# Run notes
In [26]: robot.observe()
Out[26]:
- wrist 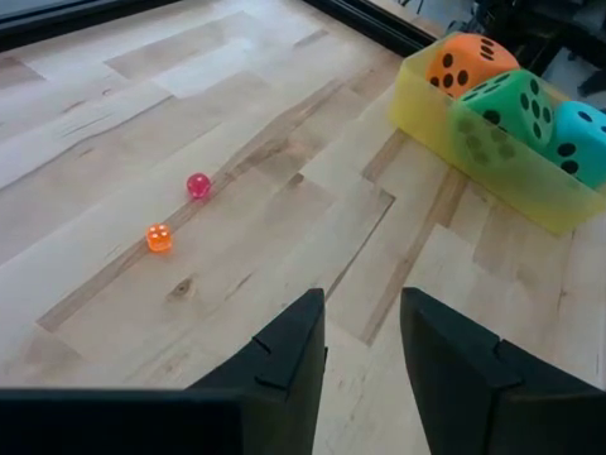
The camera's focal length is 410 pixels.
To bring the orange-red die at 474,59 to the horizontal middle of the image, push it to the left.
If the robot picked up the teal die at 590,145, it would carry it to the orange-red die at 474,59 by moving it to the left in the frame.
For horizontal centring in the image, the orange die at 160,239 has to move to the right.
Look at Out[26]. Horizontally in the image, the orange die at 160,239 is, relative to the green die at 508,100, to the left.
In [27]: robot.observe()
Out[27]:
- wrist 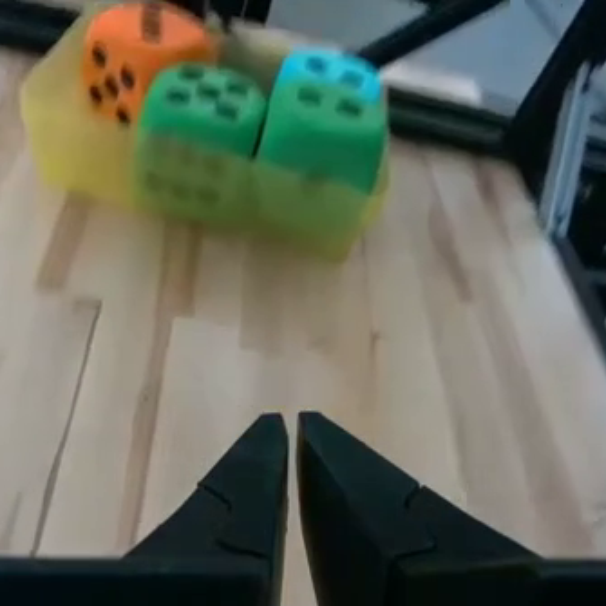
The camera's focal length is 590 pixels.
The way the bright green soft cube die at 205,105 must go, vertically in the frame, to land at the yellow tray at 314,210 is down.
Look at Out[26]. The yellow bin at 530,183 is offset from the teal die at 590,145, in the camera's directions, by 6.3 cm left, 3.9 cm down and 0.4 cm back.
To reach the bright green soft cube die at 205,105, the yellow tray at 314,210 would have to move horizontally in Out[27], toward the left.
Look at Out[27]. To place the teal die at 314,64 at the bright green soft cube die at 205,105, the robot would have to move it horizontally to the left in the image.
